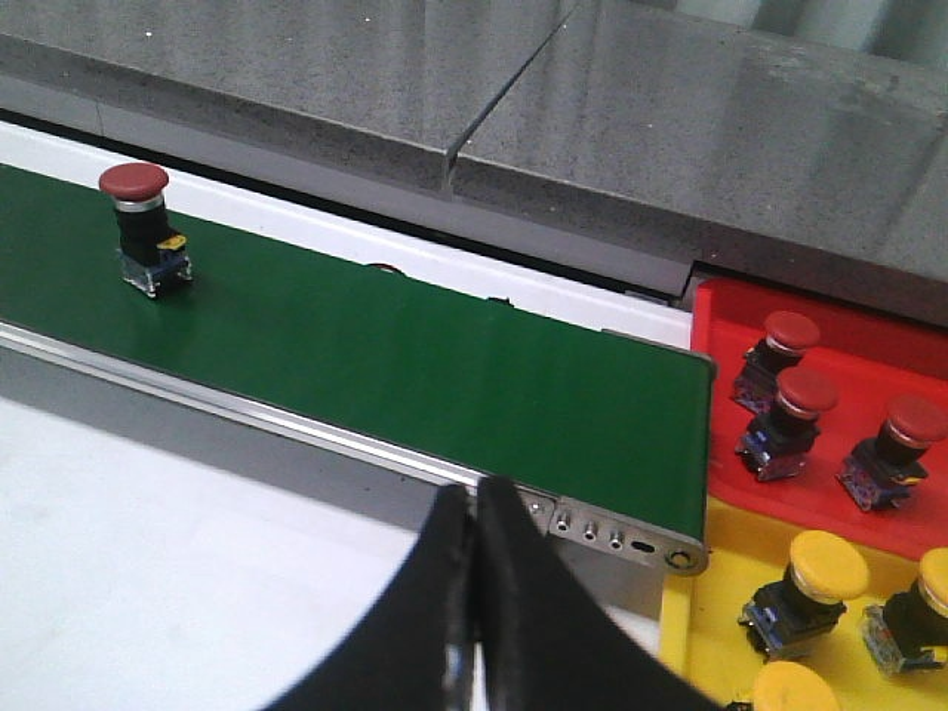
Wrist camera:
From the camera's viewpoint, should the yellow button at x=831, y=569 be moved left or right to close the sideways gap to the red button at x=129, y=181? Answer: Left
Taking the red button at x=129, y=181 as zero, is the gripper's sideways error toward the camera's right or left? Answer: Right
